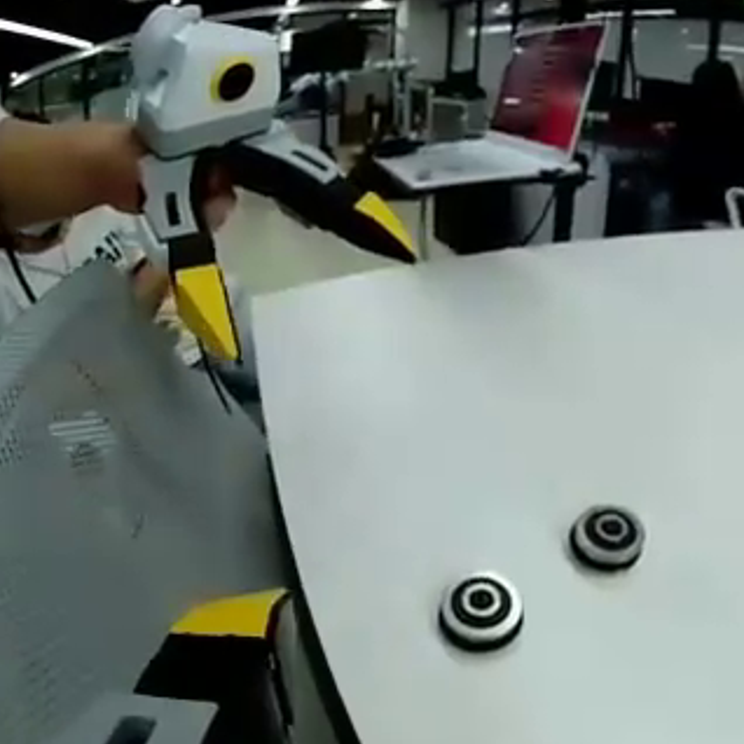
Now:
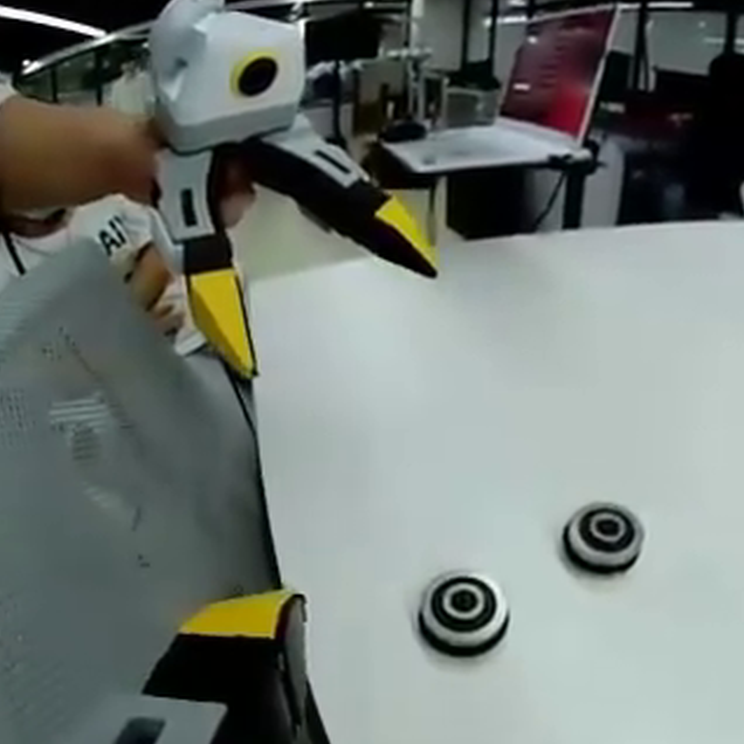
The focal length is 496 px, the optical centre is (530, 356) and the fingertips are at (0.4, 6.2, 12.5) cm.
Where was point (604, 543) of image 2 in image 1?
[609, 543]
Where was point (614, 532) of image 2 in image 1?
[617, 532]
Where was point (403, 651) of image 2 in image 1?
[425, 648]
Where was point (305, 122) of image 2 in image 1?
[282, 125]
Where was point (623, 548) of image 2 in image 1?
[626, 547]
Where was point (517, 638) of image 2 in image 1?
[530, 635]
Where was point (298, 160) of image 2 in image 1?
[277, 160]
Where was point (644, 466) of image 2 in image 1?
[640, 466]
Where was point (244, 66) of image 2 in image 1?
[222, 72]
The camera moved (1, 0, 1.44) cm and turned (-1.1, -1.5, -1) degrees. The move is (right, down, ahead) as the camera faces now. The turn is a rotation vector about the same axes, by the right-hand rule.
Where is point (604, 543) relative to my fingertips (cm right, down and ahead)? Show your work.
Same point in image 1: (609, 543)
Lens distortion: small
Corrected for the turn = (609, 543) rotated by (1.1, 1.5, 1) degrees = (619, 534)
Disparity in x = 619 - 604 = 15 px
Pixels from centre = 619 - 530 = 89 px
Depth = (focal length * move right - pixels from centre * move ahead) / disparity = (496 * 1 - 89 * 1.44) / 15 = (496 - 128.16) / 15 = 367.84 / 15 = 24.5 cm
Right of the camera: about 3.9 cm
Down from the camera: about 9.9 cm
Offset = (right, down, depth) - fingertips = (3.9, 9.9, 24.5) - (0.4, 6.2, 12.5) = (3.5, 3.7, 12.0) cm
Would the fingertips close on that exact spot? no
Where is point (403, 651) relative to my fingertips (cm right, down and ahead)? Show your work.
Same point in image 1: (425, 648)
Lens distortion: significant, but it mostly cancels in the depth
Corrected for the turn = (425, 648) rotated by (1.1, 1.5, 1) degrees = (435, 632)
Disparity in x = 435 - 403 = 32 px
Pixels from centre = 435 - 530 = -95 px
Depth = (focal length * move right - pixels from centre * move ahead) / disparity = (496 * 1 - (-95) * 1.44) / 32 = (496 - (-136.8)) / 32 = 632.8 / 32 = 19.8 cm
Right of the camera: about -5.9 cm
Down from the camera: about 13.9 cm
Offset = (right, down, depth) - fingertips = (-5.9, 13.9, 19.8) - (0.4, 6.2, 12.5) = (-6.3, 7.7, 7.3) cm
Would the fingertips close on that exact spot? no
